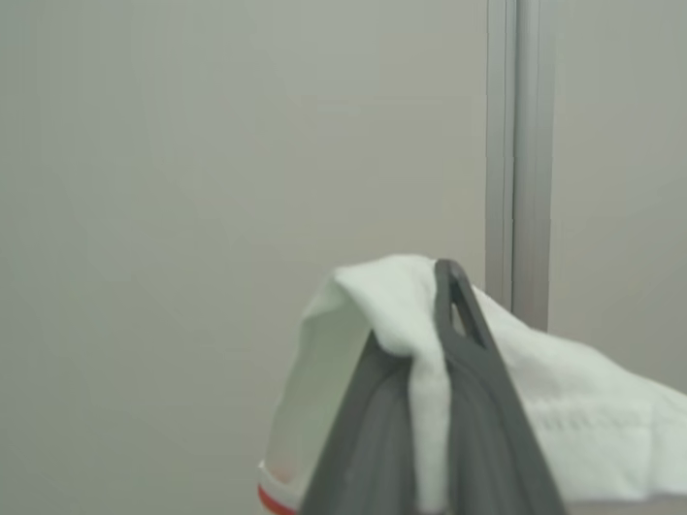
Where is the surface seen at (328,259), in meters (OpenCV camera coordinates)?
(-0.012, 0.002, 0.428)

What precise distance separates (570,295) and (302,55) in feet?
1.110

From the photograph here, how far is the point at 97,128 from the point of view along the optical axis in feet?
1.353

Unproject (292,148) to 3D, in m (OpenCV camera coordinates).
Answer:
(-0.043, -0.094, 0.427)

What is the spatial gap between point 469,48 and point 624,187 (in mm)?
212

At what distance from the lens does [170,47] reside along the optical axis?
0.417m

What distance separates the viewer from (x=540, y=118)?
439mm

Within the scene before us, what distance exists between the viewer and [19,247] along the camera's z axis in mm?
410

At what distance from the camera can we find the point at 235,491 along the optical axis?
1.418ft

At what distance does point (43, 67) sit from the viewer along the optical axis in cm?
40.7

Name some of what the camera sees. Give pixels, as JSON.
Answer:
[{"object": "white sleeve", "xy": [597, 432]}]

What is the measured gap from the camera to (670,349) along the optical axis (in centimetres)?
45.7

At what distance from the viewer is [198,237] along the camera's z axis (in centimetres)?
42.1

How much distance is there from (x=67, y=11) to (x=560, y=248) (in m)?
0.469

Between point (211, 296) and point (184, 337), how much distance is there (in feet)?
0.126
